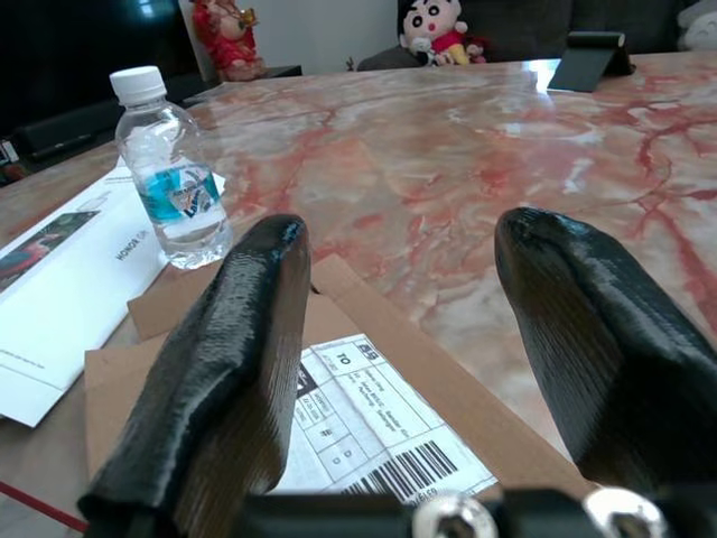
[INFO] proximity winner point [464, 368] vs point [440, 456]: point [440, 456]
[INFO] proximity winner point [21, 204] vs point [235, 295]: point [235, 295]
[INFO] proximity winner point [617, 111] vs point [381, 235]: point [381, 235]
[INFO] depth of point [155, 314] (centimetres): 27.8
